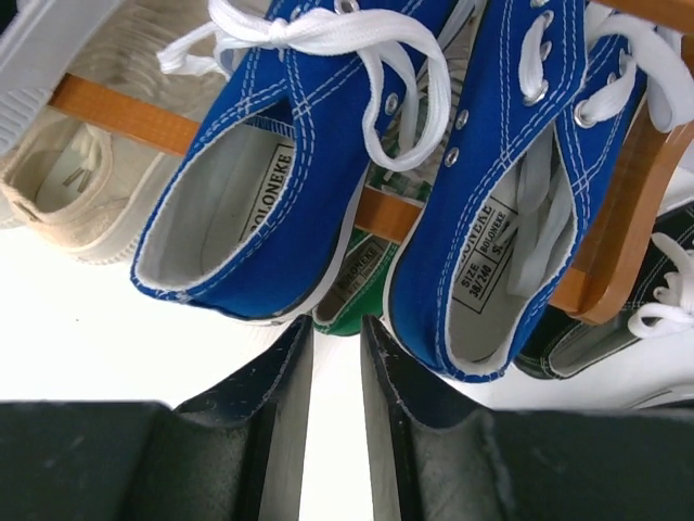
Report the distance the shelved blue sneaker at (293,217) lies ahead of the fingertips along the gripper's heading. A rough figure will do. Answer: Approx. 2 centimeters.
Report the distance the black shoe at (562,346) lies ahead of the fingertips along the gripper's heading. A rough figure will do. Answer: Approx. 6 centimeters.
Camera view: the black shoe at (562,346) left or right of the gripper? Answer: I'd say right.
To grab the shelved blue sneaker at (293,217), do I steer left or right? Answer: My answer: left.
